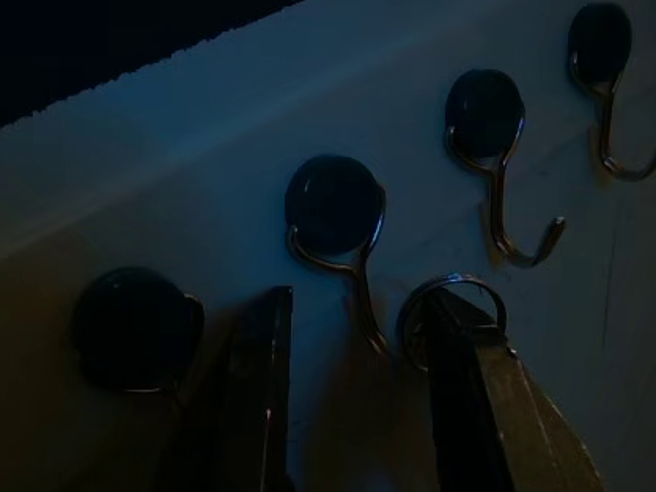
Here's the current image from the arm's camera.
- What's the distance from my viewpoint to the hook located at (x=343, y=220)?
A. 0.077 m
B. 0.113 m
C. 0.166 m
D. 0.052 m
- B. 0.113 m
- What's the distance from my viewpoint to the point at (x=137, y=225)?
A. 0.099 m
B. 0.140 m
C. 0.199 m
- A. 0.099 m
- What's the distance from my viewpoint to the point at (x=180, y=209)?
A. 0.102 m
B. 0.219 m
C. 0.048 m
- A. 0.102 m
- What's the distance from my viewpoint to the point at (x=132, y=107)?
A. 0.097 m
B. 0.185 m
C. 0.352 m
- A. 0.097 m
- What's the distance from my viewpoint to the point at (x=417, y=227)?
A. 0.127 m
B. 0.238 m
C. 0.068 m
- A. 0.127 m
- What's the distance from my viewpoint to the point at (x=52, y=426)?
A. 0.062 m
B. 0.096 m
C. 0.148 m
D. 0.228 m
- B. 0.096 m
